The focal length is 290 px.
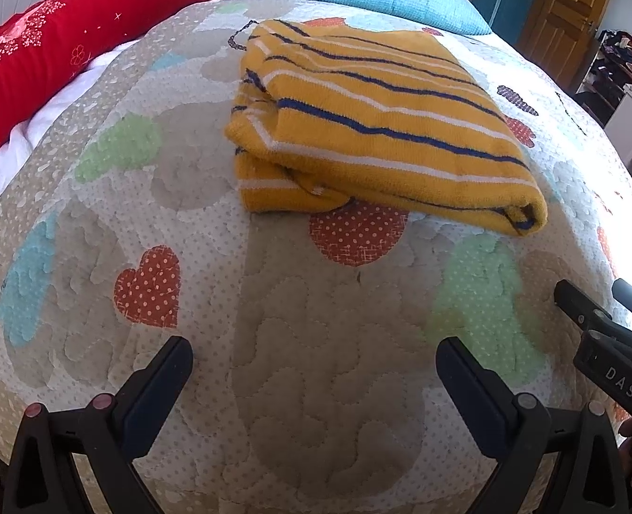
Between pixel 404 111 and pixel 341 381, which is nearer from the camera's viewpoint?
pixel 341 381

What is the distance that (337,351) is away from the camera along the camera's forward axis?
12.2 centimetres

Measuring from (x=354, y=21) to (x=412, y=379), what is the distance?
50.8 centimetres

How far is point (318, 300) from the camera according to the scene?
134mm

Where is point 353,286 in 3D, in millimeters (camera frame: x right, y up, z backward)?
(18, -14, -139)

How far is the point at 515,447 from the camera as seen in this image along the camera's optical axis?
1.76 inches

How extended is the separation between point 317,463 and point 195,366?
6.6cm

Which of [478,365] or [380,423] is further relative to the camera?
[380,423]

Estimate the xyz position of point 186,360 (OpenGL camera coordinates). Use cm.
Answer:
(-5.2, -4.2, -10.2)

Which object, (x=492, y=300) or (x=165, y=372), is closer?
(x=165, y=372)

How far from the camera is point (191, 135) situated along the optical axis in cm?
19.1

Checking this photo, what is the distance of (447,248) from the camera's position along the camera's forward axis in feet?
0.503

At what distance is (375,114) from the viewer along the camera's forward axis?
0.448ft

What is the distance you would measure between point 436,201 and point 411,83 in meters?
0.082

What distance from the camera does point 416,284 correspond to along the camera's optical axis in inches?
5.56

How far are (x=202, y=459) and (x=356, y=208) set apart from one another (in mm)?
150

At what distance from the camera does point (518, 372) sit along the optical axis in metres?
0.119

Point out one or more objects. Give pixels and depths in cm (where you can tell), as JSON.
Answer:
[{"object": "red bolster", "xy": [60, 57]}, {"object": "quilted bedspread", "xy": [318, 339], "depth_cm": 12.4}]
